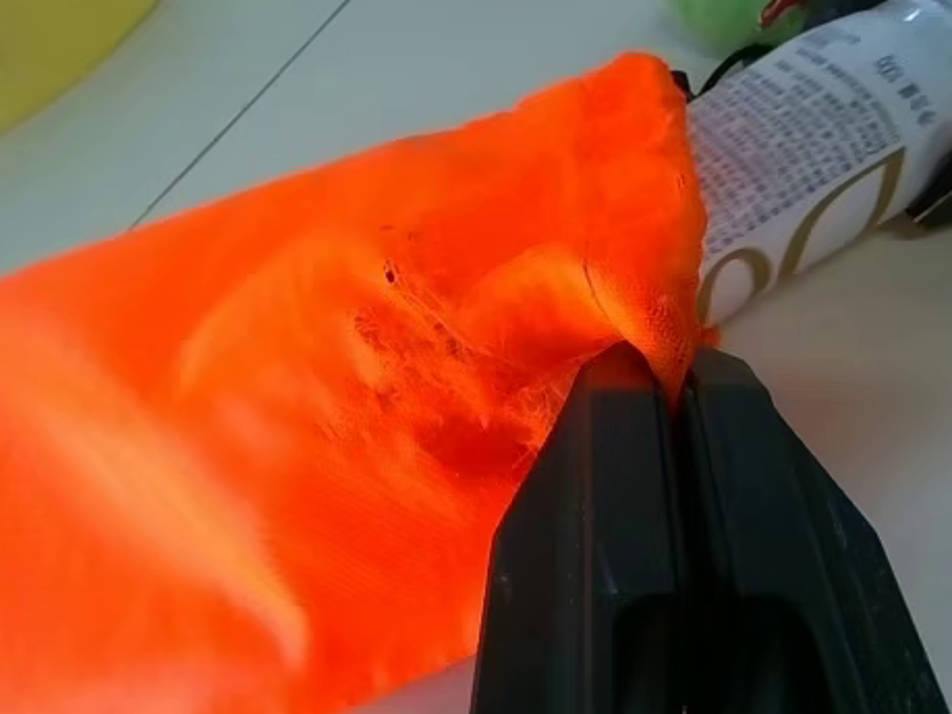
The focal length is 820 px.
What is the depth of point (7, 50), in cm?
33.4
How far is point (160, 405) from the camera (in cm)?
13.2
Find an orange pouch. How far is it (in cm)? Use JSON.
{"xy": [231, 441], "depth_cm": 12.4}
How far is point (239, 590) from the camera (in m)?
0.13
